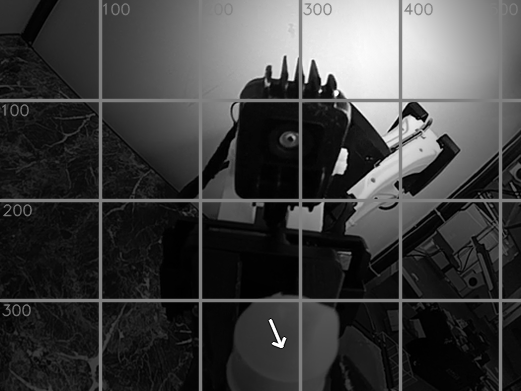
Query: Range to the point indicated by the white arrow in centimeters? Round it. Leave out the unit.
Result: 6
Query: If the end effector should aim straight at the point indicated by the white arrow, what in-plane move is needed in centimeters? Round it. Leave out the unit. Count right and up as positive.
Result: (+0, +3)
